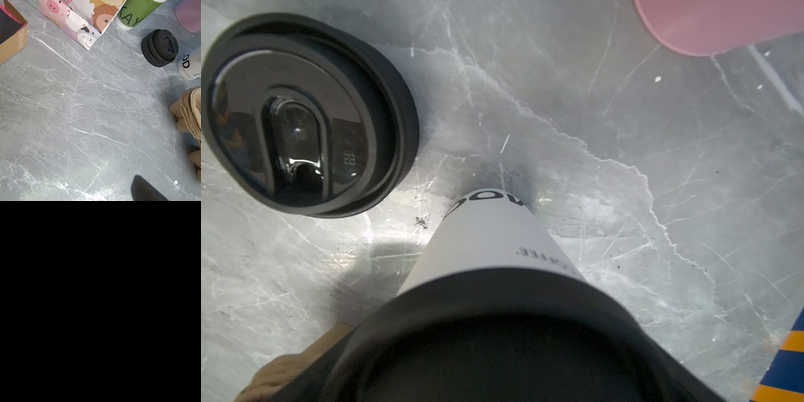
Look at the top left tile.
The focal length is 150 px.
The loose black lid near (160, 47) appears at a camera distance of 412 mm.
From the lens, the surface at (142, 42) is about 442 mm away.
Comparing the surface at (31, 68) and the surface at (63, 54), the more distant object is the surface at (63, 54).
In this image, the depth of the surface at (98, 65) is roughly 355 mm.
